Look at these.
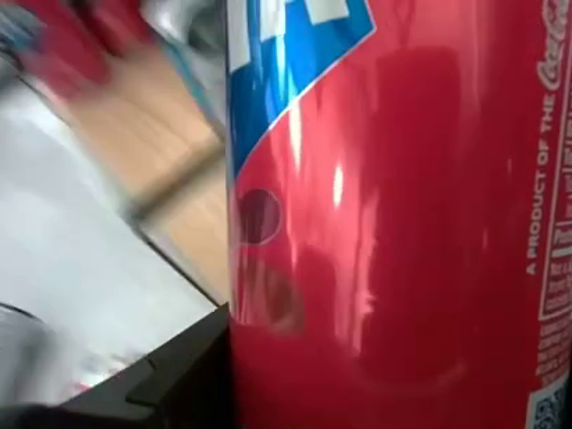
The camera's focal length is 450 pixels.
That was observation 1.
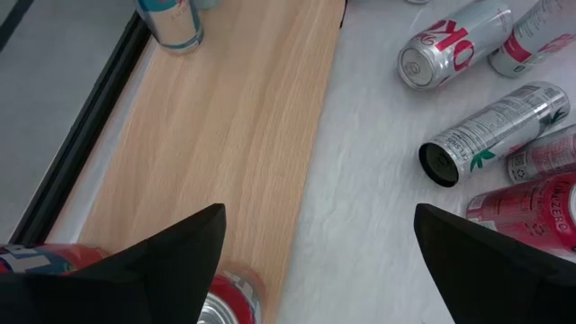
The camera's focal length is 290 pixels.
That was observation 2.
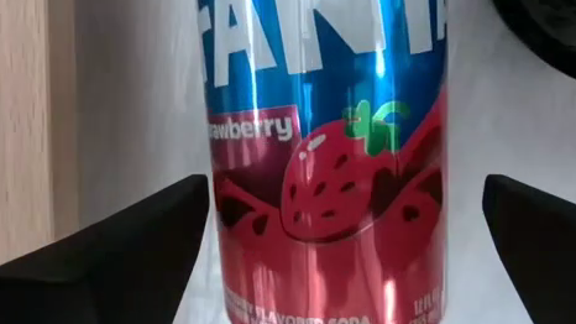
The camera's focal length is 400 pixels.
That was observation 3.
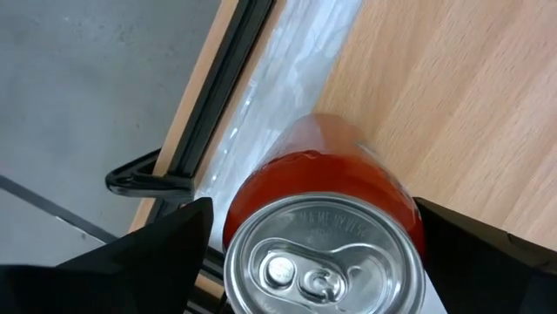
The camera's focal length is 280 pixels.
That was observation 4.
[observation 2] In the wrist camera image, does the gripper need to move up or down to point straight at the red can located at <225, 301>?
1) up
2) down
2)
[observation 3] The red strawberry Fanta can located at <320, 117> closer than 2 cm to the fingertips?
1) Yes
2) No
2)
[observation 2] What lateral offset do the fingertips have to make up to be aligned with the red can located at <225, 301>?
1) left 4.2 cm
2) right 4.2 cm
1)
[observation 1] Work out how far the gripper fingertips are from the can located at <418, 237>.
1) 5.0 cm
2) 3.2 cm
1)
